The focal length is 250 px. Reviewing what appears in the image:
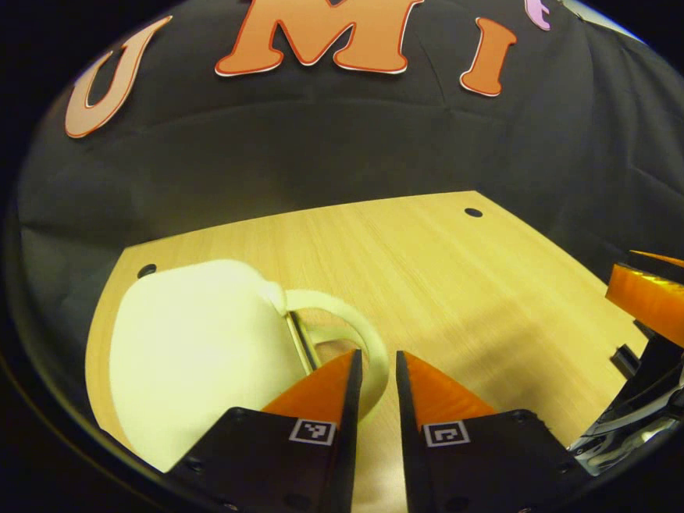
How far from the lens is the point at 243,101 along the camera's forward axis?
0.387m

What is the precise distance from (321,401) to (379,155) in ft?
2.009

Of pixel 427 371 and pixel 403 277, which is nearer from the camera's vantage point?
pixel 427 371

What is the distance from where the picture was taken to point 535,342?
30.9 cm

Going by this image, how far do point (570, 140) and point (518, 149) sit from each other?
0.816 ft

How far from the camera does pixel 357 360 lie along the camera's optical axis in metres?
0.131

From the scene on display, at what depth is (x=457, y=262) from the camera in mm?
489

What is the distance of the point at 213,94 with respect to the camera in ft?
1.137

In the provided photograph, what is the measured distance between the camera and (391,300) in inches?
16.68

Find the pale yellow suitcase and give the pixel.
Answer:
(194, 358)

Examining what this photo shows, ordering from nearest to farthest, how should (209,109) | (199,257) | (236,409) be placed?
(236,409), (209,109), (199,257)

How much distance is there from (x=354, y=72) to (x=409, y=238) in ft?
1.494

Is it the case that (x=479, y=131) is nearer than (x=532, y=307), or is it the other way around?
(x=532, y=307)

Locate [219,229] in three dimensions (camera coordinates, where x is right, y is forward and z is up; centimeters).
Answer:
(-33.0, 61.1, 7.8)

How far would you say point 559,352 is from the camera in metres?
0.278

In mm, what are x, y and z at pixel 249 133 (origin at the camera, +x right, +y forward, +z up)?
(-208, 449, 291)

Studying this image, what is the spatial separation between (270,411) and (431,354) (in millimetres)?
311

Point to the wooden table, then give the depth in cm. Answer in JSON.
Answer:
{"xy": [443, 273], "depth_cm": 46.7}

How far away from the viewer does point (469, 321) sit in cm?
36.8
